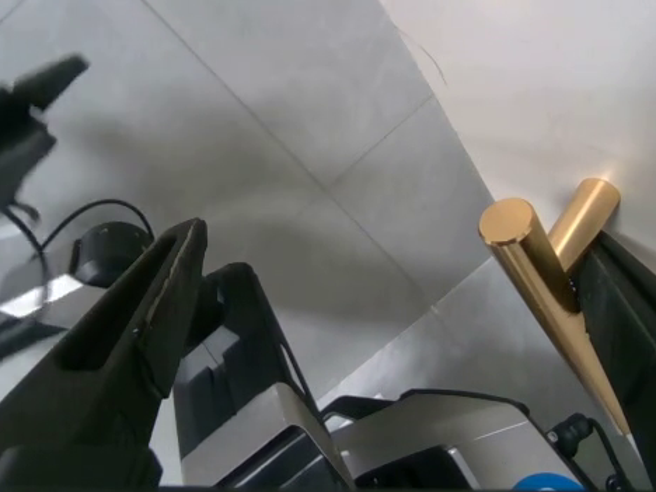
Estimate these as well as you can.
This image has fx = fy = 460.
| pixel (332,370) distance from lens | 94 cm |
| pixel (337,410) camera range | 77 cm |
| point-to-point distance pixel (58,119)–pixel (213,97) | 18 cm |
| closer one (pixel (461,206), pixel (220,18)) | Pixel (220,18) |
| viewer distance to pixel (460,304) | 88 cm |
| pixel (213,97) observed depth | 58 cm |
